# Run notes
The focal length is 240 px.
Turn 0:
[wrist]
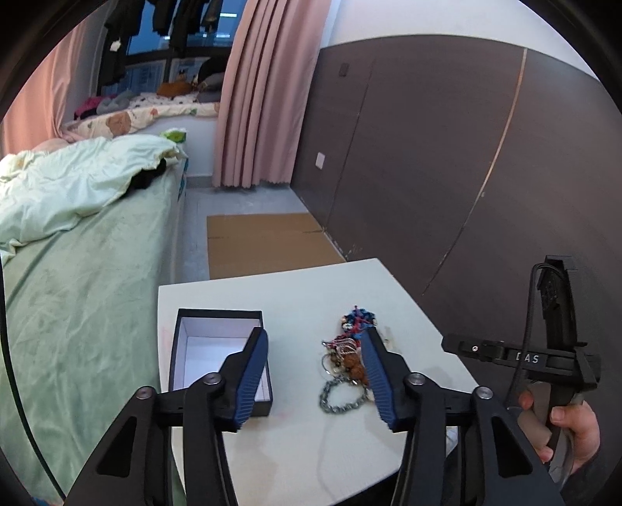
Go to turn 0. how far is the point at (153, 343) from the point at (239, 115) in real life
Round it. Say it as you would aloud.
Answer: one hundred forty-seven centimetres
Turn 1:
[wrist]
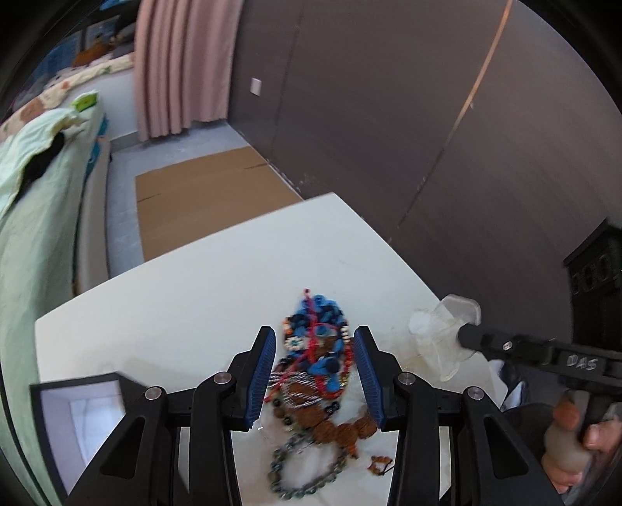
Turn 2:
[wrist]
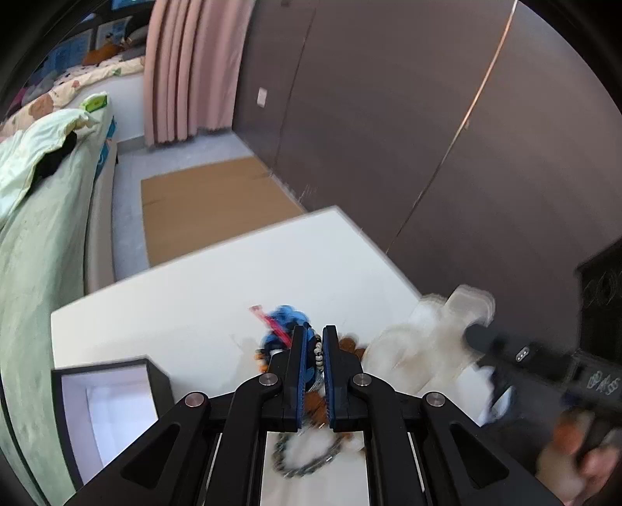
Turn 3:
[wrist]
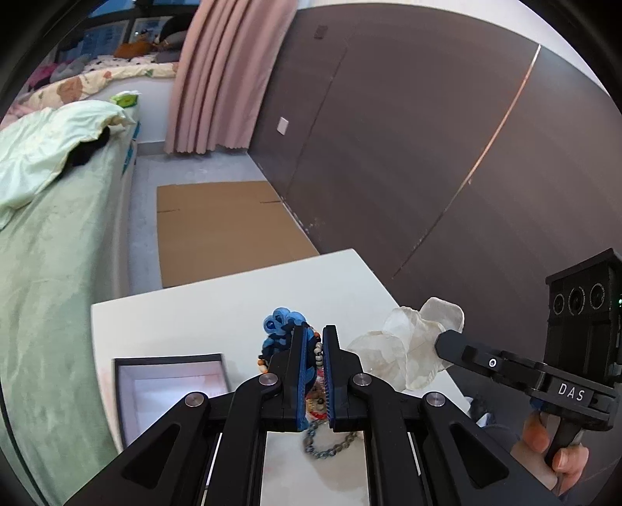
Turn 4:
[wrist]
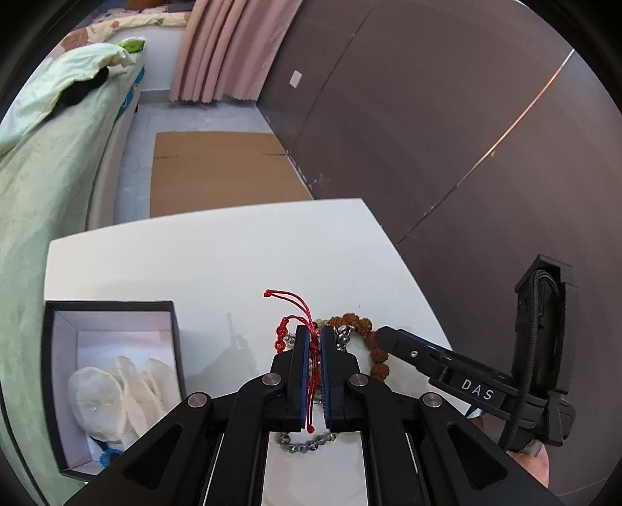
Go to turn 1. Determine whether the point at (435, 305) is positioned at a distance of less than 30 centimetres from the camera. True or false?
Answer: true
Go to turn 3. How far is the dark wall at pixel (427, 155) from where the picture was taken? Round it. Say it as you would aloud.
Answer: fifty-nine centimetres
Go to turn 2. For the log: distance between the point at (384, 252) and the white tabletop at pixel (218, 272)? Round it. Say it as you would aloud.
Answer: sixty-one centimetres
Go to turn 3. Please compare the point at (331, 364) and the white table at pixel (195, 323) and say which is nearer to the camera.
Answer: the point at (331, 364)
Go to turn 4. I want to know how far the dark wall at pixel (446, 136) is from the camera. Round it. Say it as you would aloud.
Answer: fifty centimetres
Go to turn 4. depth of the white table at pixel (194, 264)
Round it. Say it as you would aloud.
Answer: twenty-one centimetres
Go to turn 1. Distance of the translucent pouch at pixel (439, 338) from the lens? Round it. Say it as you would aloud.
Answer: fifteen centimetres
